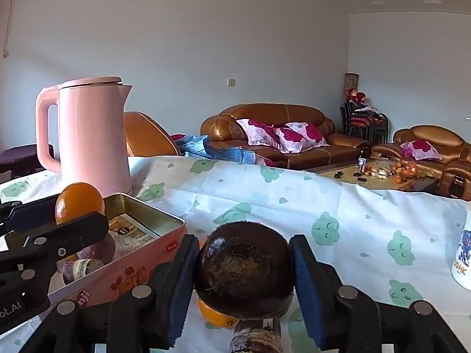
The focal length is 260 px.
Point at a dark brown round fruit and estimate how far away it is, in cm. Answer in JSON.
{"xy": [242, 267], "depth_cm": 9.7}
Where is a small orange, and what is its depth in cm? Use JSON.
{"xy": [79, 198], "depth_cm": 14.0}
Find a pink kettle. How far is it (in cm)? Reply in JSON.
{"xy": [93, 154], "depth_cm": 39.0}
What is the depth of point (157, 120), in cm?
257.2
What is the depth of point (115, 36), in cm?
207.0
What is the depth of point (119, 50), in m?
2.14
